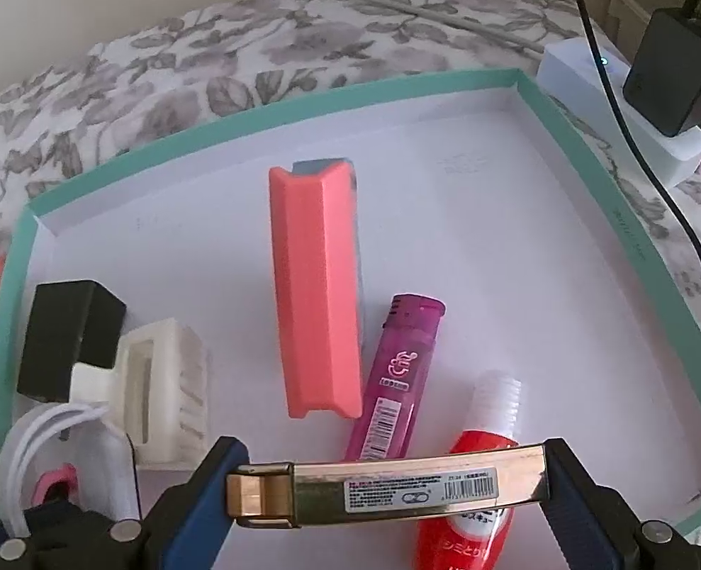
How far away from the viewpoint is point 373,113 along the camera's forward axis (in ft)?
0.716

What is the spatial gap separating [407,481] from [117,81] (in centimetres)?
37.7

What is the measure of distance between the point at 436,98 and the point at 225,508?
21.2 cm

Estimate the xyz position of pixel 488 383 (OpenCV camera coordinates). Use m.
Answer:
(0.046, 0.033, 0.138)

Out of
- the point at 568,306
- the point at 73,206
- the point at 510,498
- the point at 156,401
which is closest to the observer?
the point at 510,498

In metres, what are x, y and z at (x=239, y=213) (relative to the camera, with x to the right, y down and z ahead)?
(-0.054, -0.035, 0.207)

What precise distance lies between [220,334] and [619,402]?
0.165 meters

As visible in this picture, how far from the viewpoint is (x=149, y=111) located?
0.857ft

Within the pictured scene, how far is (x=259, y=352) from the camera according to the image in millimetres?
170

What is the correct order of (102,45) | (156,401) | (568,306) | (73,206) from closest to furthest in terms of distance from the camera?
(156,401) → (568,306) → (73,206) → (102,45)

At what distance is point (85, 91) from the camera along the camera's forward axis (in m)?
0.312

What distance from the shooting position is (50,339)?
5.97 inches

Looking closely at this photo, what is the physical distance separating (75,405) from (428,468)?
4.54 inches

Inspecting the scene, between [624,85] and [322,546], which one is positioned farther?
[624,85]

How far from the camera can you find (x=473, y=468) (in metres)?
0.095

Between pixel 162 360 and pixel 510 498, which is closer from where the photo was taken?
pixel 510 498

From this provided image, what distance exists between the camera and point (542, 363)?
155mm

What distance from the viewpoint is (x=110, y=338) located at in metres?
0.168

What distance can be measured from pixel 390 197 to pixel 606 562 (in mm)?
173

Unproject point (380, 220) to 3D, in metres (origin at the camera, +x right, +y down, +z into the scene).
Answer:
(0.013, -0.029, 0.196)

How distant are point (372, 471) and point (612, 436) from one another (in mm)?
104

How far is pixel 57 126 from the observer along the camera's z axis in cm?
29.1

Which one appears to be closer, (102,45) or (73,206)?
(73,206)
